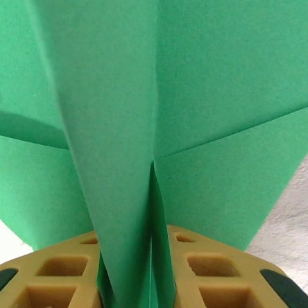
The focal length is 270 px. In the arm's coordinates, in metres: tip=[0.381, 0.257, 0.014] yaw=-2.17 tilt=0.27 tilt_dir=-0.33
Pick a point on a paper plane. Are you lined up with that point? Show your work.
Paper plane: pixel (208, 78)
Where the gripper would land: (139, 238)
Offset right in the image ≈ 0.020 m
Offset up in the image ≈ 0.054 m
Image right, in the arm's axes = (cos(yaw), sin(yaw)) = (cos(-2.17), sin(-2.17)) = (-0.564, -0.826)
Image up, in the arm's axes = (-sin(yaw), cos(yaw)) = (0.826, -0.564)
Move = offset right × image right + offset up × image up = 0.020 × (-0.564, -0.826) + 0.054 × (0.826, -0.564) = (0.033, -0.047) m
Goal = tip + move = (0.381, 0.257) + (0.033, -0.047) = (0.414, 0.210) m
Length of the move = √(0.033² + (-0.047)²) = 0.057 m
Lined up (within 0.02 m)? 0.057 ≥ 0.02, so no
